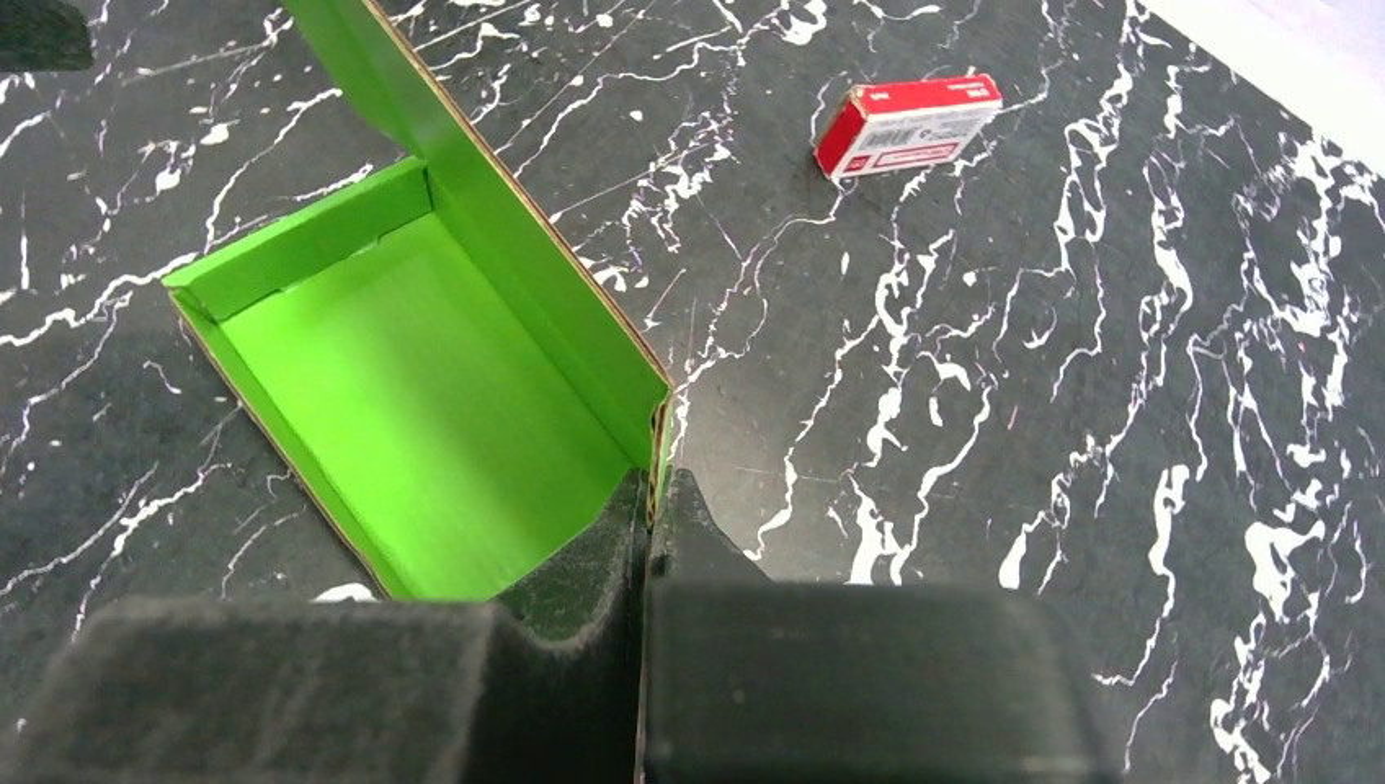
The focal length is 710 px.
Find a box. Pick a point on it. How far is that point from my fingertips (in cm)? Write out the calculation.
Where the fingertips would meet: pixel (656, 483), depth: about 14.9 cm
Box: pixel (907, 123), depth: about 27.8 cm
Forward = object depth - fingertip depth = 27.8 - 14.9 = 12.9 cm
Right of the fingertips: about 9.2 cm
Down from the fingertips: about -12.7 cm
Distance = sqrt(forward^2 + right^2 + down^2) = sqrt(12.9^2 + 9.2^2 + (-12.7)^2) = 20.3 cm
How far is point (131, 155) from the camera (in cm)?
22.2
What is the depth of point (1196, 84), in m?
0.401
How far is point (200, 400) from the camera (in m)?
0.204
